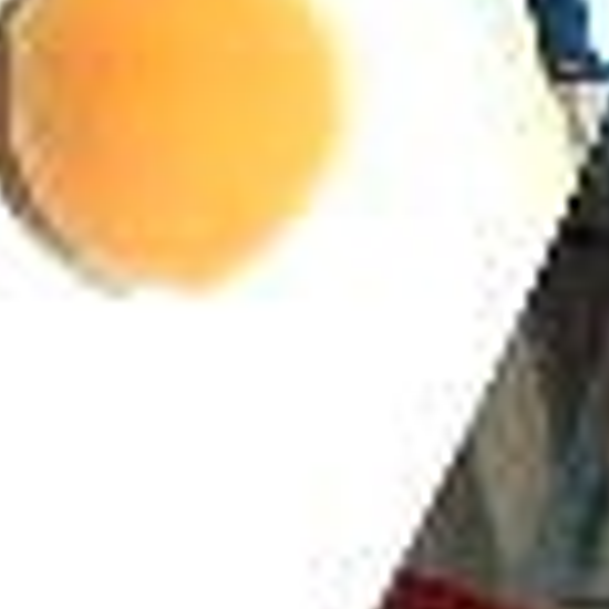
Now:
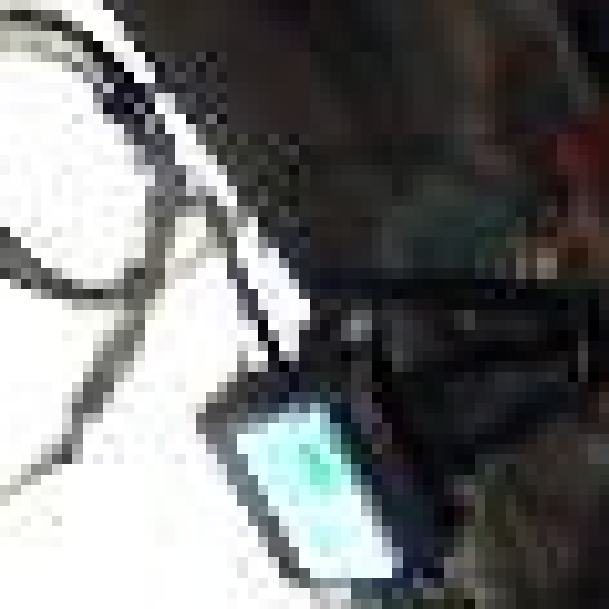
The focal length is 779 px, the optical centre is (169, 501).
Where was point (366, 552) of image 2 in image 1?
out of view
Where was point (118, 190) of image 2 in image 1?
out of view
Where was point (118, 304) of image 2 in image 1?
out of view
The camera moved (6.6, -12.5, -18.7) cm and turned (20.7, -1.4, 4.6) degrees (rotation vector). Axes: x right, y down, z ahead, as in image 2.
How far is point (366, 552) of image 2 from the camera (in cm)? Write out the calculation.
In image 1: out of view, so can't triangulate
Depth by eye ≈ 41.7 cm
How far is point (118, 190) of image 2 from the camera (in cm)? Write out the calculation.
In image 1: out of view, so can't triangulate
Depth by eye ≈ 40.7 cm
